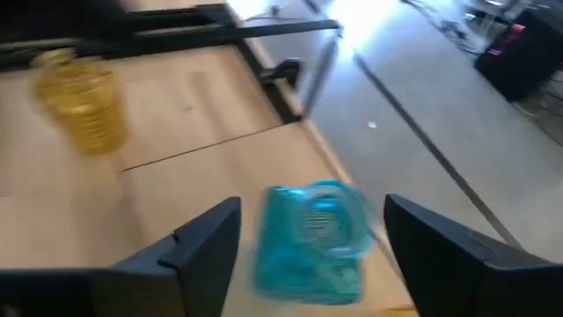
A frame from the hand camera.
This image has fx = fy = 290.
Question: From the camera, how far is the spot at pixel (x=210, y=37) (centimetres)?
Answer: 44.4

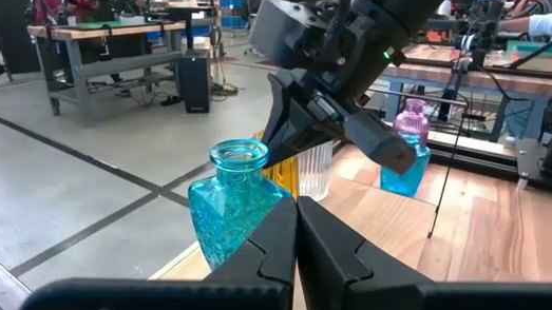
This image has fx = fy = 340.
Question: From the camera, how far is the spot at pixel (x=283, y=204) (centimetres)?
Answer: 9.8

